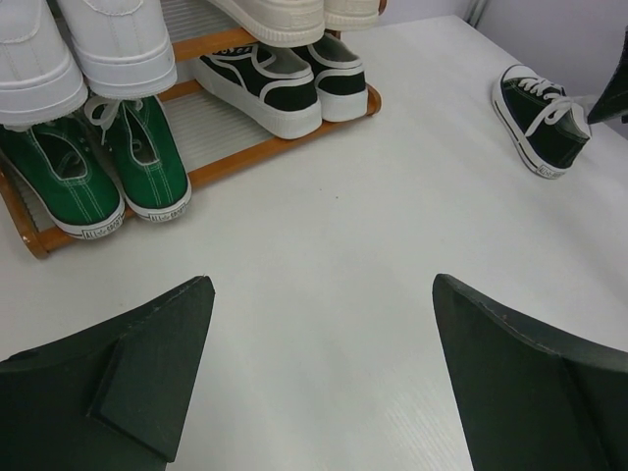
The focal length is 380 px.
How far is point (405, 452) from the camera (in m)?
0.337
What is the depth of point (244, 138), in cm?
53.3
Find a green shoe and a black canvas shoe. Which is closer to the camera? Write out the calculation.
Green shoe: at (51, 154), depth ≈ 36.9 cm
Black canvas shoe: at (544, 120), depth ≈ 57.0 cm
Depths: 36.9 < 57.0
Closer: green shoe
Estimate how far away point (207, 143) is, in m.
0.519
